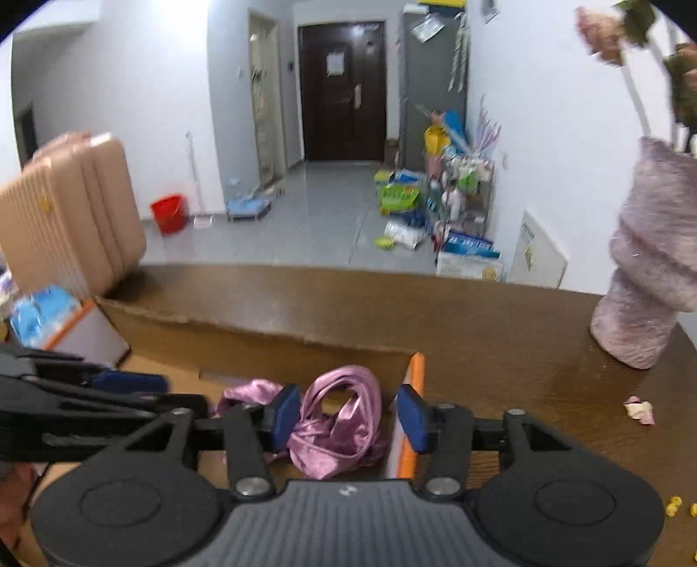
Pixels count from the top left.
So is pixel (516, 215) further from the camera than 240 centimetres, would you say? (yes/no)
No
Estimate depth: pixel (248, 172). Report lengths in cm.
281.2 centimetres
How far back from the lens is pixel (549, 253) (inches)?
34.6 inches
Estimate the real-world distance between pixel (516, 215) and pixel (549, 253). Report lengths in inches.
15.7 inches
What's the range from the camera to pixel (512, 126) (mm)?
1176 millimetres
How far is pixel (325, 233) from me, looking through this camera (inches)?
88.8 inches
